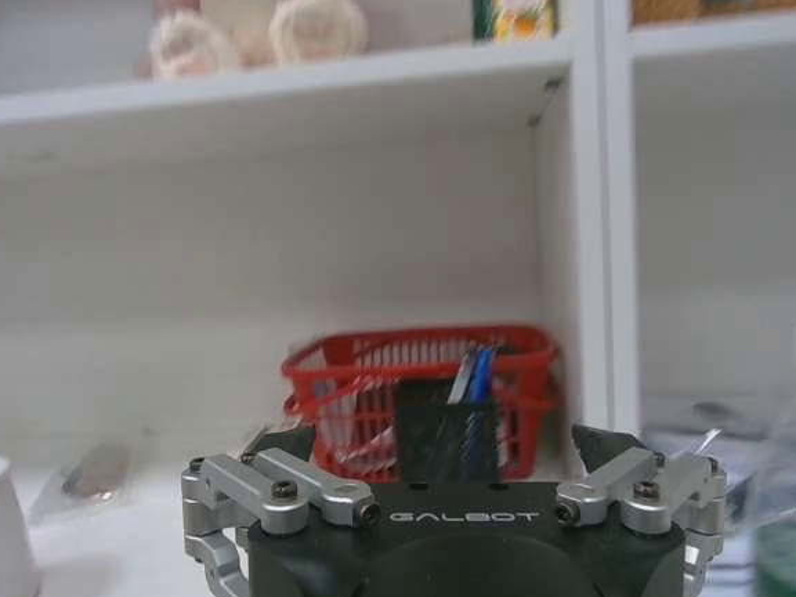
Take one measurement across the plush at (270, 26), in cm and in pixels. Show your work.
Physical size ≈ 16.7 cm
Edge pixels: (155, 26), (365, 26)
Size in the image = 365 − 155 = 210 px
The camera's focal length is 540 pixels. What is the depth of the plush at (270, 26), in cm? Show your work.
Distance from the camera = focal length × physical size ÷ size in the image = 540 × 16.7 ÷ 210 = 42.9 cm
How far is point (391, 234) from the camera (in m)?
0.616
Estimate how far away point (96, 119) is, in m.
0.407
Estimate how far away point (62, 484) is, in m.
0.518
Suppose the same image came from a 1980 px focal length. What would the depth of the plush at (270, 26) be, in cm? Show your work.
Distance from the camera = focal length × physical size ÷ size in the image = 1980 × 16.7 ÷ 210 = 157.5 cm
